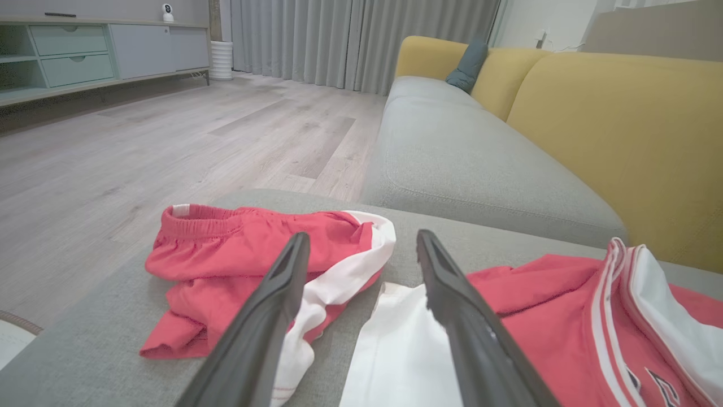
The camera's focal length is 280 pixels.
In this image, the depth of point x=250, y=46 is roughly 131.9 inches.
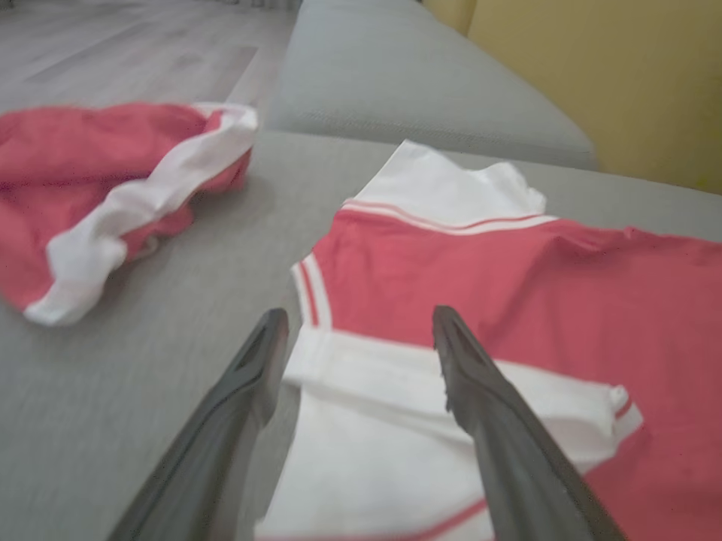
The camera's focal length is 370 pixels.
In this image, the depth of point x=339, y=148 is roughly 13.6 inches.
